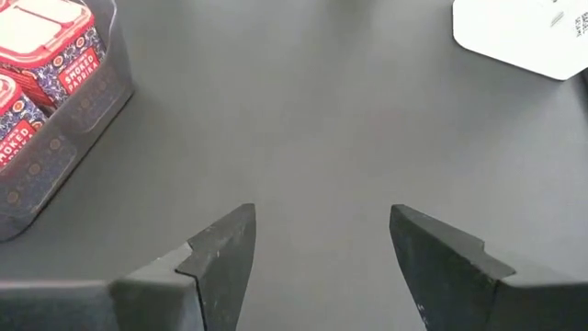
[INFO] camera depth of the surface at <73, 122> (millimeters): 222
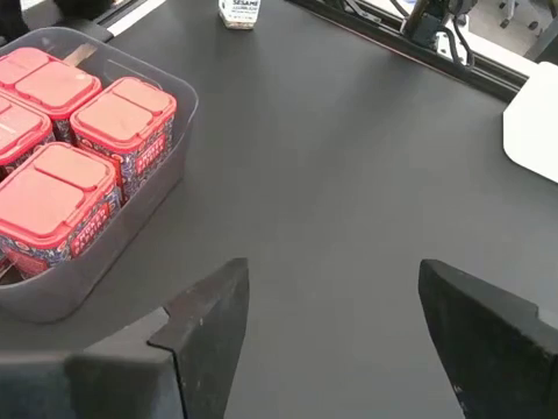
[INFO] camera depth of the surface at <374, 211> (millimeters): 386
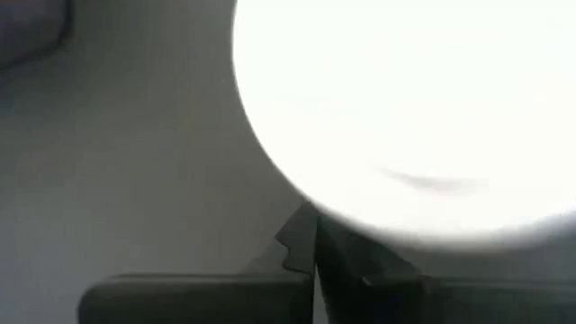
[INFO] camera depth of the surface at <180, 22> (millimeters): 157
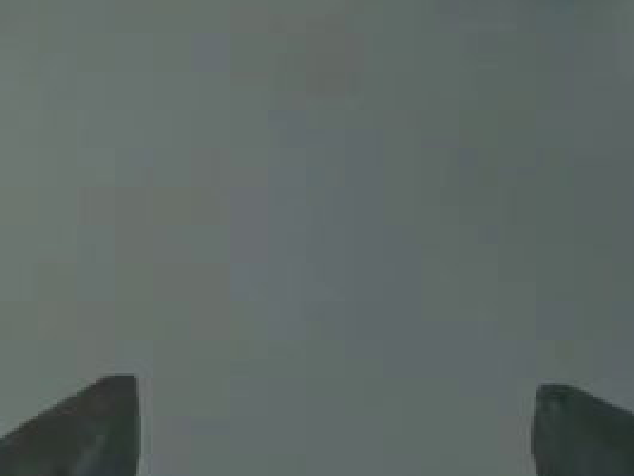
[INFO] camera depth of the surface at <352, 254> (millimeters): 208
